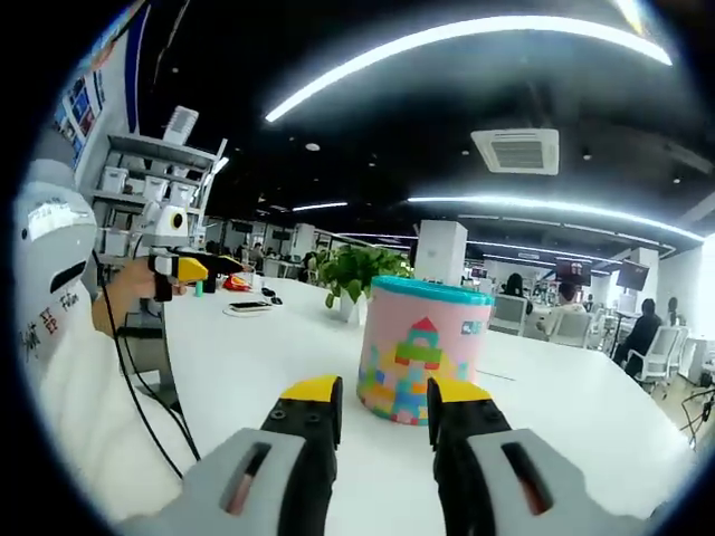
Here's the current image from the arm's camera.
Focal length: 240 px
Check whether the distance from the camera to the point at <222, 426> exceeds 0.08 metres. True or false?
true

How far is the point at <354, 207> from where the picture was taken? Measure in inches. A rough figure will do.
approx. 215 inches

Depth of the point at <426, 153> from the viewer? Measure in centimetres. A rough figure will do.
approx. 288 centimetres

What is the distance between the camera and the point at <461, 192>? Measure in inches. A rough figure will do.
approx. 149 inches

